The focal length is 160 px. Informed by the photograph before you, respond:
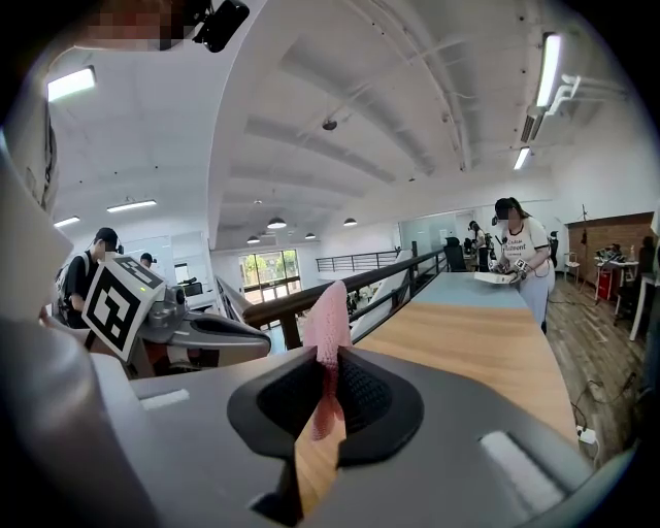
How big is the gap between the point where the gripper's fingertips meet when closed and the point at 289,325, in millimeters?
616

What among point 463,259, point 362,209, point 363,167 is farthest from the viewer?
point 362,209

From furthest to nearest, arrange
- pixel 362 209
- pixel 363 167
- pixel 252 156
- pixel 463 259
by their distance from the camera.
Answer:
pixel 362 209 > pixel 363 167 > pixel 252 156 > pixel 463 259

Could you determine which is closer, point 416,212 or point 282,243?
point 416,212

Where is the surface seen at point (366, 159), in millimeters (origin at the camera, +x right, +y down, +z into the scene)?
(1086, -3224, 3995)

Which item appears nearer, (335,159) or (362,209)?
(335,159)

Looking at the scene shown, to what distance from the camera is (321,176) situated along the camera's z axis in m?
4.759

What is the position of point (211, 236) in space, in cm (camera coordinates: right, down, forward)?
(-340.9, -91.9, 384.3)

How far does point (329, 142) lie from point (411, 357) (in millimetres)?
4274

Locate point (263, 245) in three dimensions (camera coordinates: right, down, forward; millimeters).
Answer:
(-3092, -1047, 6912)

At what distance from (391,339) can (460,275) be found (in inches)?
62.21

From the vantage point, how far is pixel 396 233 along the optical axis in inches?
250.44

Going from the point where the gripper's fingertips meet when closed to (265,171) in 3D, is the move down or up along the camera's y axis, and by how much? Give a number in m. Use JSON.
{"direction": "up", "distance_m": 2.789}

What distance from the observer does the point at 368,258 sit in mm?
7094

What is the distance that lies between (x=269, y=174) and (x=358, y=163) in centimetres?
263.5

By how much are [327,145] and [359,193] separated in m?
3.343

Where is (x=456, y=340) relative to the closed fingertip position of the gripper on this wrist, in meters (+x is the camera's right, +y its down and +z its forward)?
(0.556, 0.262, 0.425)

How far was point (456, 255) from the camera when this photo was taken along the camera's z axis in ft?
7.699

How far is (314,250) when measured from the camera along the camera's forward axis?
7.785 m

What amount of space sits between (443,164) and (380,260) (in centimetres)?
452.4

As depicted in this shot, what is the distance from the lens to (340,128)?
8.715 ft

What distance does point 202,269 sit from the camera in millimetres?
5792

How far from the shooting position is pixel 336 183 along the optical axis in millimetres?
5377

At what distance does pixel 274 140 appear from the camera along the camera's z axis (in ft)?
8.666

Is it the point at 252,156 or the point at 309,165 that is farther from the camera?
the point at 309,165

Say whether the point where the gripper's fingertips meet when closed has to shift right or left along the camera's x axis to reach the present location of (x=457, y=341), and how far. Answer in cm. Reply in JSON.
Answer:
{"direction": "right", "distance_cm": 55.4}

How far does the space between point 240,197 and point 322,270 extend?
498.3 centimetres
